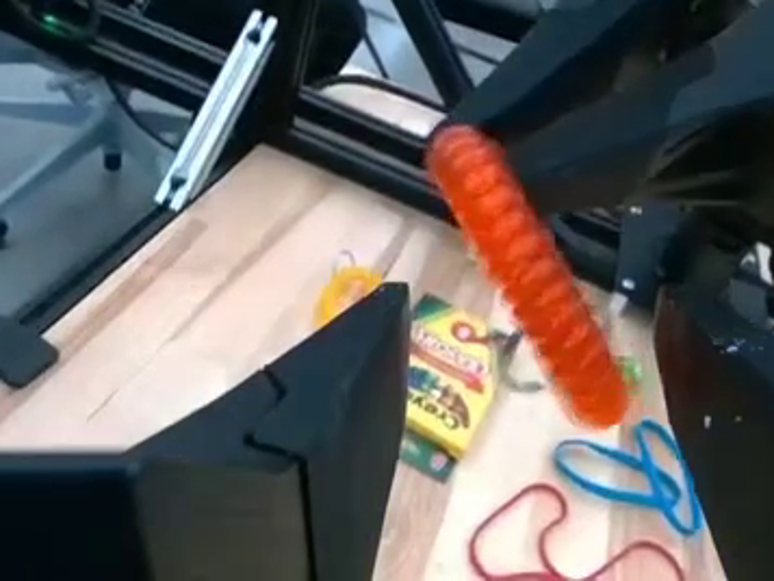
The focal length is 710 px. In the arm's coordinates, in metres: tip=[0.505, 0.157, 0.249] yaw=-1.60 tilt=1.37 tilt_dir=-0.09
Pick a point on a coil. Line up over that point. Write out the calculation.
Coil: at (530, 278)
Going straight down, the gripper lands at: (535, 313)
Offset right in the picture ≈ -0.005 m
Offset up in the picture ≈ -0.002 m
Picture right, in the arm's axes = (cos(yaw), sin(yaw)) = (cos(-1.60), sin(-1.60)) = (-0.029, -1.000)
Picture up, in the arm's axes = (-sin(yaw), cos(yaw)) = (1.000, -0.029)
Move = offset right × picture right + offset up × picture up = -0.005 × (-0.029, -1.000) + (-0.002) × (1.000, -0.029) = (-0.002, 0.005) m
Target = tip + move = (0.505, 0.157) + (-0.002, 0.005) = (0.503, 0.162) m
Distance to move = √((-0.002)² + 0.005²) = 0.005 m
Already lined up (within 0.02 m)? 0.005 < 0.02, so yes
